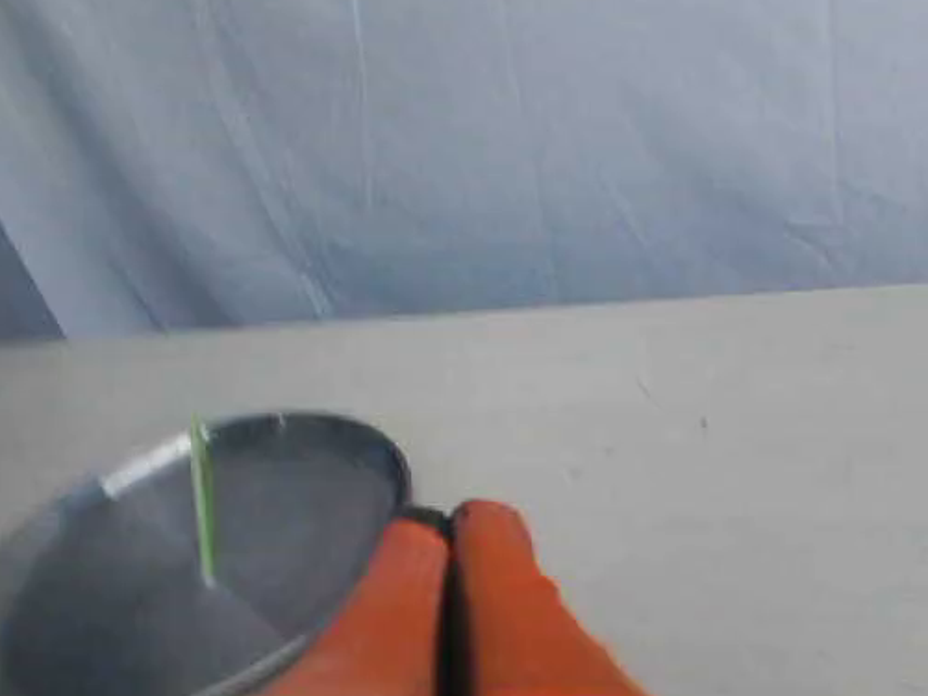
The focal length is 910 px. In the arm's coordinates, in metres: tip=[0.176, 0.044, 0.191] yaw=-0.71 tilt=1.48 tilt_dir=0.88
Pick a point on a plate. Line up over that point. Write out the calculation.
Plate: pixel (89, 611)
Where the gripper would land: below the image
Offset right in the image ≈ -0.256 m
Offset up in the image ≈ 0.289 m
Image right, in the arm's axes = (cos(yaw), sin(yaw)) = (cos(-0.71), sin(-0.71)) = (0.758, -0.652)
Image up, in the arm's axes = (-sin(yaw), cos(yaw)) = (0.652, 0.758)
Move = offset right · image right + offset up · image up = -0.256 · (0.758, -0.652) + 0.289 · (0.652, 0.758) = (-0.006, 0.386) m
New position = tip + move = (0.176, 0.044) + (-0.006, 0.386) = (0.170, 0.430) m
Distance to move = √((-0.006)² + 0.386²) = 0.386 m
Lined up before the move (within 0.02 m)? 0.386 ≥ 0.02, so no
